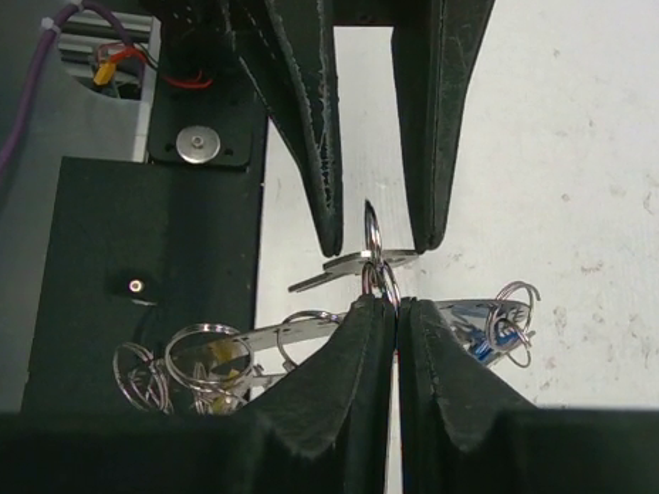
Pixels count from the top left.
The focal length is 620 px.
The segment joining the surface at (44, 280) and the surface at (209, 171) has a length of 12.6 centimeters.
The depth of the surface at (300, 293) is 43.4 centimeters.
The depth of the surface at (558, 199) is 48.1 centimeters.
The camera sees the surface at (209, 171) at a depth of 45.0 centimeters.
Straight-line distance, the surface at (12, 61) to the surface at (558, 199): 41.7 centimeters.
Seen from the camera, the surface at (12, 61) lies at a depth of 45.7 centimeters.
